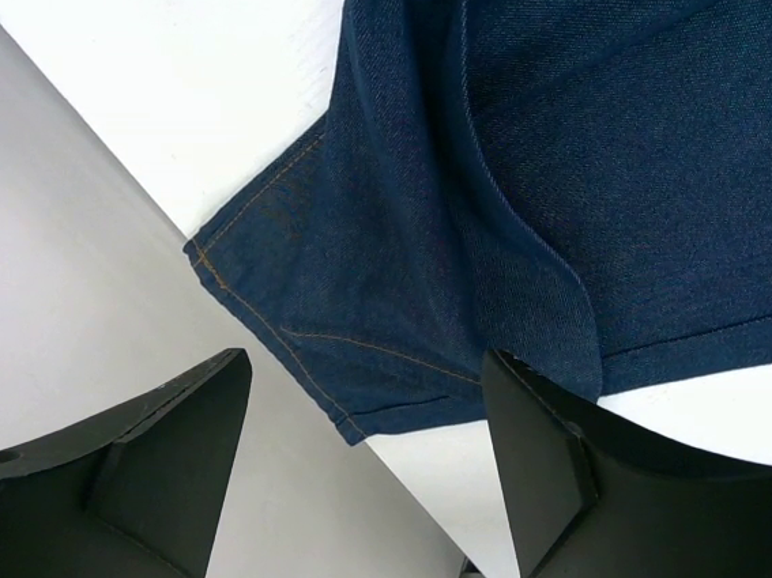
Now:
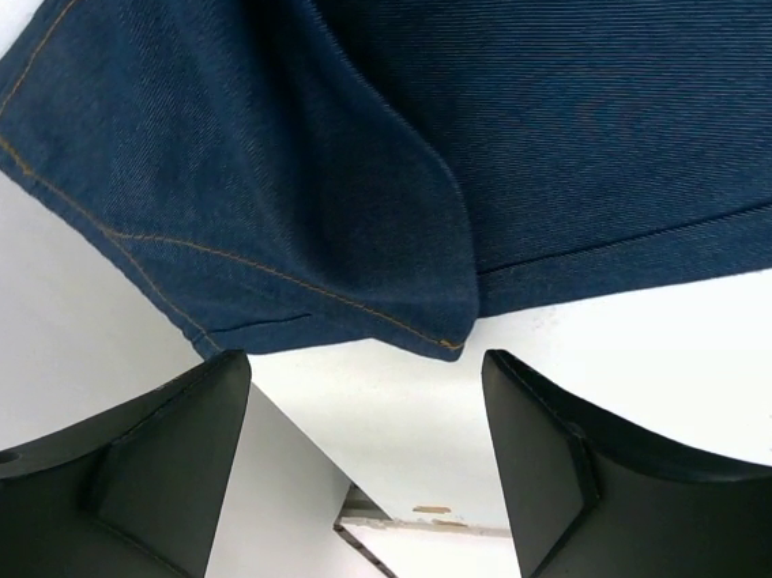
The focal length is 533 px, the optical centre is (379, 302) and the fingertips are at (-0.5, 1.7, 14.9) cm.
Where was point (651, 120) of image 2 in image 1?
[741, 234]
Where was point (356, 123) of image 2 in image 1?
[502, 244]
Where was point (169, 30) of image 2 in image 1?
[366, 185]
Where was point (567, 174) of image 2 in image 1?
[674, 276]
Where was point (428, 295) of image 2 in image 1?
[559, 377]
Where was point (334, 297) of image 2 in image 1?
[471, 381]
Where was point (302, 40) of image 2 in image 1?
[466, 186]
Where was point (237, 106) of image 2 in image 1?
[418, 231]
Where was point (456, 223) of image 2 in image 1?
[584, 317]
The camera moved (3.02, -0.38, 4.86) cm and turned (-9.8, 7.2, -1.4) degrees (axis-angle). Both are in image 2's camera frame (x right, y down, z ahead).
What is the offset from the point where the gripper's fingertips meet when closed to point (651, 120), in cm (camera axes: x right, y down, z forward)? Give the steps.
Same point in image 1: (741, 234)
Lens distortion: small
With the camera's turn undone = (741, 234) rotated by (9.8, -7.2, 1.4) degrees = (663, 155)
Shift in y = 155 - 120 = 35 px
Pixels from centre = 155 - 302 = -147 px
Depth = (focal length * move down - pixels from centre * move ahead) / shift = (533 * (-0.38) - (-147) * 4.86) / 35 = (-202.54 - (-714.42)) / 35 = 511.88 / 35 = 14.6 cm
Right of the camera ≈ 7.6 cm
Down from the camera ≈ -5.1 cm
From the fingertips = (right, down, depth) - fingertips = (7.6, -5.1, 14.6) - (-0.5, 1.7, 14.9) = (8.1, -6.8, -0.3) cm
Would the fingertips close on that exact spot? no
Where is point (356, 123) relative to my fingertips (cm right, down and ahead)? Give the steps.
Same point in image 1: (502, 244)
Lens distortion: small
With the camera's turn undone = (502, 244) rotated by (9.8, -7.2, 1.4) degrees = (438, 154)
Shift in x = 438 - 356 = 82 px
Pixels from centre = 438 - 379 = 59 px
Depth = (focal length * move right - pixels from centre * move ahead) / shift = (533 * 3.02 - 59 * 4.86) / 82 = (1609.66 - 286.74) / 82 = 1322.92 / 82 = 16.1 cm
Right of the camera = (x - centre x) * depth / focal length = (356 - 379) * 16.1 / 533 = -0.7 cm
Down from the camera = (y - centre y) * depth / focal length = (123 - 302) * 16.1 / 533 = -5.4 cm
From the fingertips = (right, down, depth) - fingertips = (-0.7, -5.4, 16.1) - (-0.5, 1.7, 14.9) = (-0.2, -7.1, 1.2) cm
Would the fingertips close on that exact spot? no
